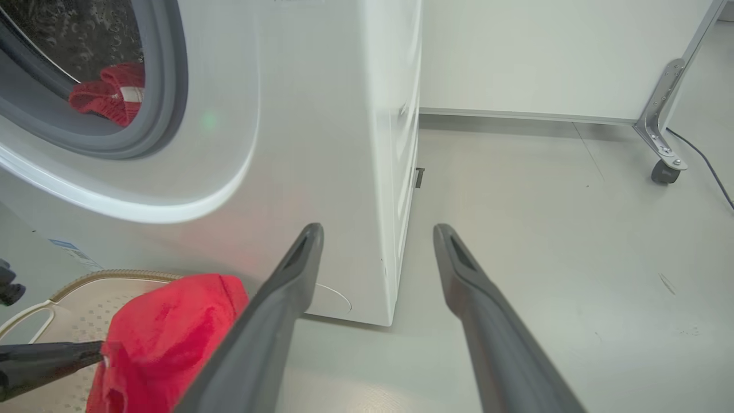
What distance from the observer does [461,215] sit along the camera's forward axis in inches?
22.70

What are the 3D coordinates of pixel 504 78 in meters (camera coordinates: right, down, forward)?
(0.317, -0.333, 0.643)

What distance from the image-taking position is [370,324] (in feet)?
1.41

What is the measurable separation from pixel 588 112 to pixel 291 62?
0.77m

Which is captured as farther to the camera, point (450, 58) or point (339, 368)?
point (450, 58)

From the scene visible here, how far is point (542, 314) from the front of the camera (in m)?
0.42

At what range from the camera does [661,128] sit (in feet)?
2.06

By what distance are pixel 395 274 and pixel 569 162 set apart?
56.9cm

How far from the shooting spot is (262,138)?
8.20 inches

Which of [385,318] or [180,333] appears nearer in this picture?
[180,333]

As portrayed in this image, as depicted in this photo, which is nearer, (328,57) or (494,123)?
(328,57)

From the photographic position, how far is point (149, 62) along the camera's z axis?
0.20m

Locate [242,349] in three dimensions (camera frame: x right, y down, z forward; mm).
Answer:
(-27, 27, 60)

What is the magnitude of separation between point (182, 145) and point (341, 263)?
186mm

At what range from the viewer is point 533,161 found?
2.238 feet

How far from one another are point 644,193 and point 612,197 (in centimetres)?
7.5

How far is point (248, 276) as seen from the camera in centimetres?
36.3
